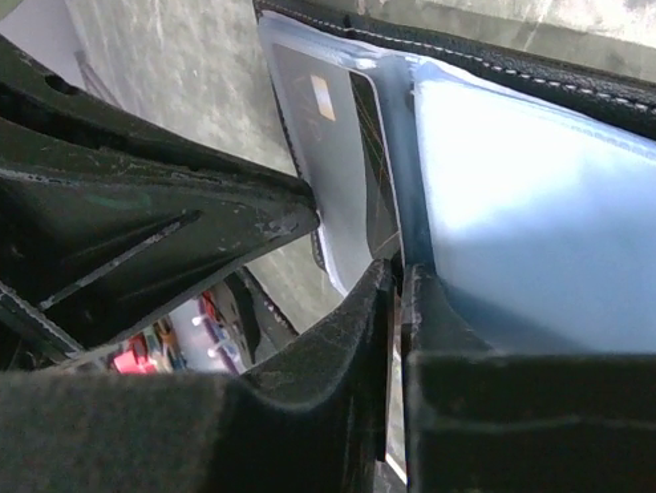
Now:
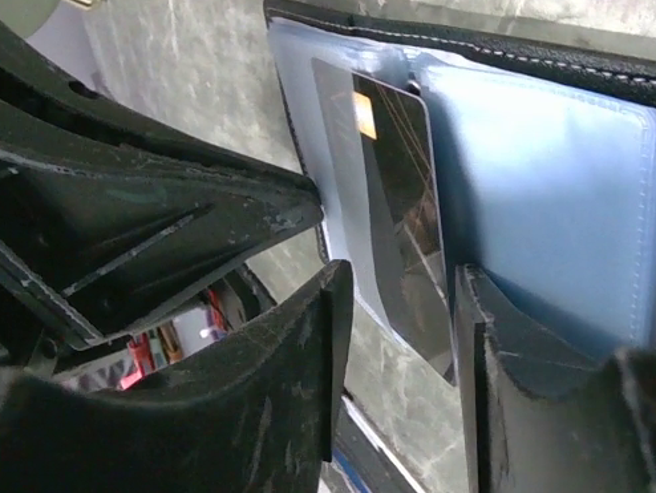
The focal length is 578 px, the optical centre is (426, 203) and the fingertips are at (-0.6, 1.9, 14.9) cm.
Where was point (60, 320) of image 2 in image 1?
[38, 334]
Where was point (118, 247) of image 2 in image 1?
[100, 257]
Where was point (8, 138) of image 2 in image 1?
out of view
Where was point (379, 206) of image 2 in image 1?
[377, 215]
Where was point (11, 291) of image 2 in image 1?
out of view
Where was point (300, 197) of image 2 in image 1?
[295, 203]
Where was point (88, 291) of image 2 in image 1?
[67, 303]
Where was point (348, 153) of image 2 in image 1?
[345, 158]
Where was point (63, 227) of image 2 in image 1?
[38, 236]
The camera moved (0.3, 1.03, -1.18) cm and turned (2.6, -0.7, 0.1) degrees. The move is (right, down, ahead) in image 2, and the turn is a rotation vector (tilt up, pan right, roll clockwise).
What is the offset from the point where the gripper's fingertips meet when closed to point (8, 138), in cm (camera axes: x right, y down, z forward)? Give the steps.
In image 1: out of view, so can't triangulate
Depth by eye ≈ 14.4 cm
Right of the camera = (x − centre x) × depth ÷ focal length = (8 − 426) × 14.4 ÷ 578 = -10.4 cm
Down from the camera = (y − centre y) × depth ÷ focal length = (138 − 203) × 14.4 ÷ 578 = -1.6 cm
From the fingertips = (right, down, depth) − fingertips = (-10.4, -1.6, 14.4) − (-0.6, 1.9, 14.9) = (-9.8, -3.5, -0.5) cm
Between the fingers? no
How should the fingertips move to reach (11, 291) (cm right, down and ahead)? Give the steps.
In image 1: out of view, so can't triangulate
Depth by eye ≈ 16.2 cm
Right of the camera ≈ -11.8 cm
Down from the camera ≈ 2.5 cm
From the fingertips = (right, down, depth) − fingertips = (-11.8, 2.5, 16.2) − (-0.6, 1.9, 14.9) = (-11.2, 0.6, 1.3) cm
Between the fingers? no
